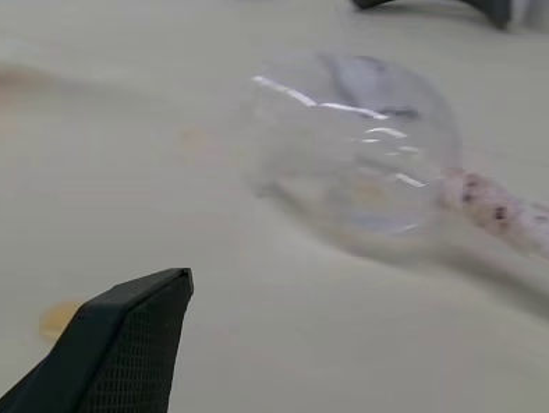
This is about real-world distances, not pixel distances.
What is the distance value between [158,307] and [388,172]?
144mm

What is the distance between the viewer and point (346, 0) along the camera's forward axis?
0.64 meters

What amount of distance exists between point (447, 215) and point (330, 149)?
56 mm

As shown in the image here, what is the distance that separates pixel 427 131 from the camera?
0.685 feet

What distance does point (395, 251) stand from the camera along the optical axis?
8.93 inches

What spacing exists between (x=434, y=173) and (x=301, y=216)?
0.226 feet

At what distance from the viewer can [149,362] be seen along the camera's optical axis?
8.1 cm

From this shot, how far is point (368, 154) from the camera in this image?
21.6 cm

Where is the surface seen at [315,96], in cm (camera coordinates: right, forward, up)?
(1.8, 23.2, 4.6)

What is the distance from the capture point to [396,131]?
0.21 metres

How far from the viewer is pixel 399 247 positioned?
0.751 ft

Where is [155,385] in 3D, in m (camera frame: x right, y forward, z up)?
(-0.018, 0.082, -0.027)

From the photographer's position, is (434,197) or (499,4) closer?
(434,197)

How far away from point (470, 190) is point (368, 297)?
55 mm

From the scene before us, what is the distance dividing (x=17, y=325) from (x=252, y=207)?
110 millimetres

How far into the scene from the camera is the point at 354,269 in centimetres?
21.7

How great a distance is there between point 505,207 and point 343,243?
0.07 meters

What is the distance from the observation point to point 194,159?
29.7 centimetres

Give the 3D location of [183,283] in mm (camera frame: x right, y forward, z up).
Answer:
(-16, 100, -14)
